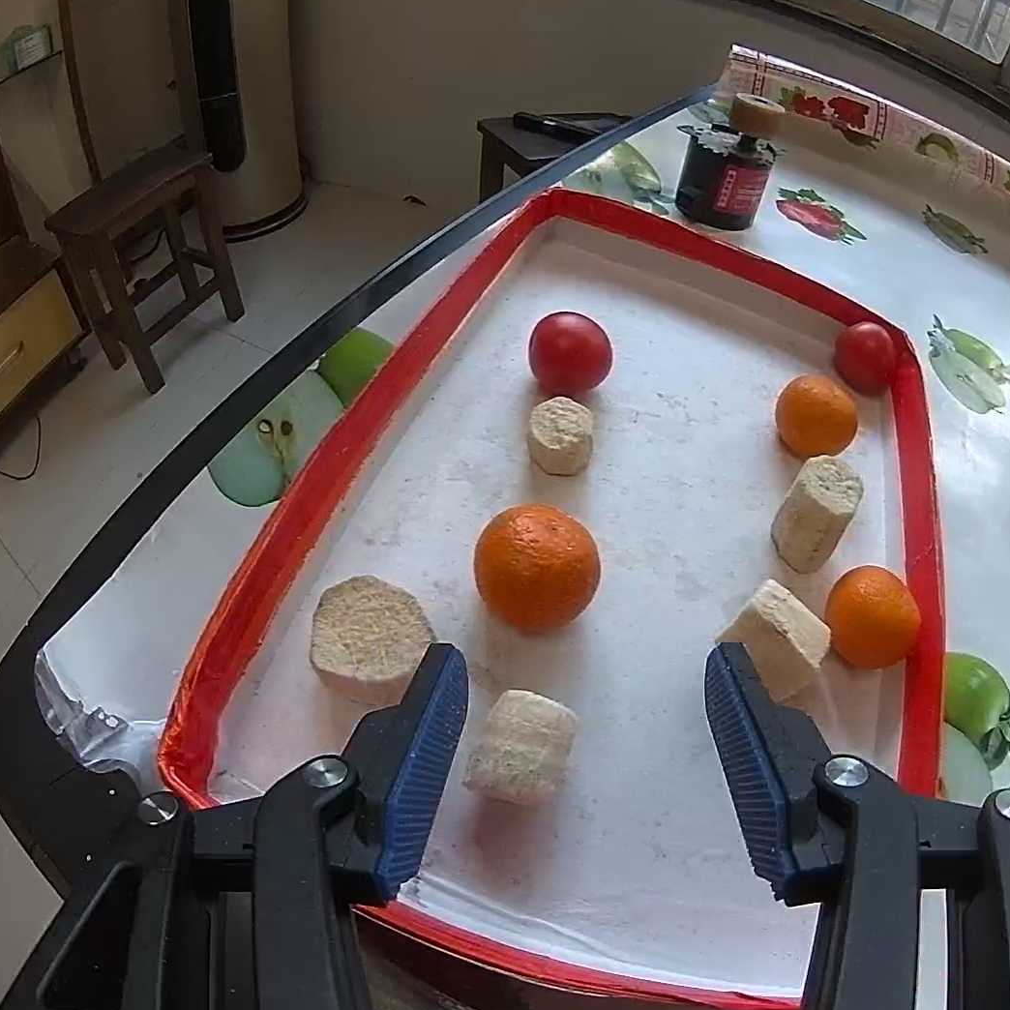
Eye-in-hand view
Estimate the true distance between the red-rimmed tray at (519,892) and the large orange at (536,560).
93 mm.

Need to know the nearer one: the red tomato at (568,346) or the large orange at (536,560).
The large orange.

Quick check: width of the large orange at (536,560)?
35 mm.

